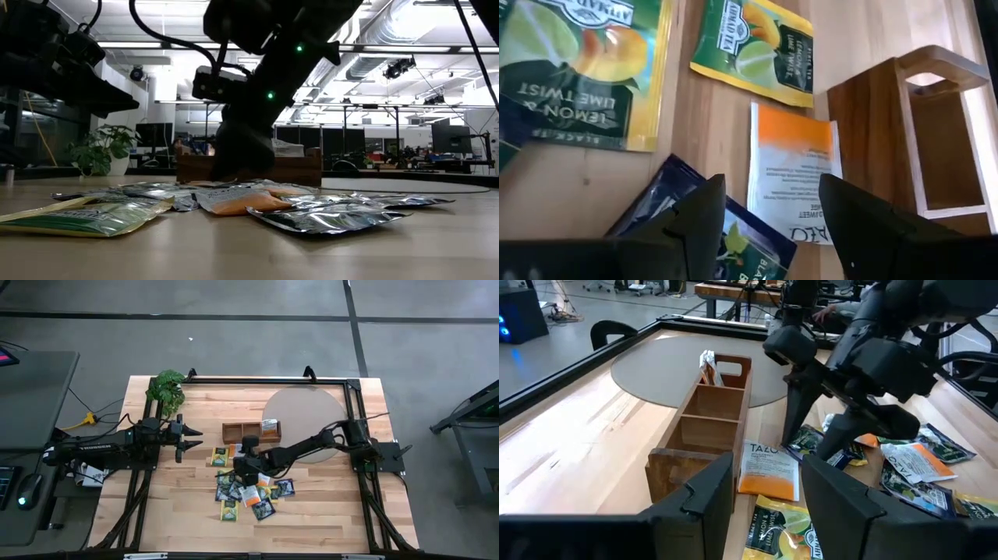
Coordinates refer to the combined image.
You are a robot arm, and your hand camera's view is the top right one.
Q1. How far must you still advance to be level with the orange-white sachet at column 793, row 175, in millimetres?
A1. About 31 mm.

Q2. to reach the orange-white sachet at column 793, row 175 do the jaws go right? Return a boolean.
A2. true

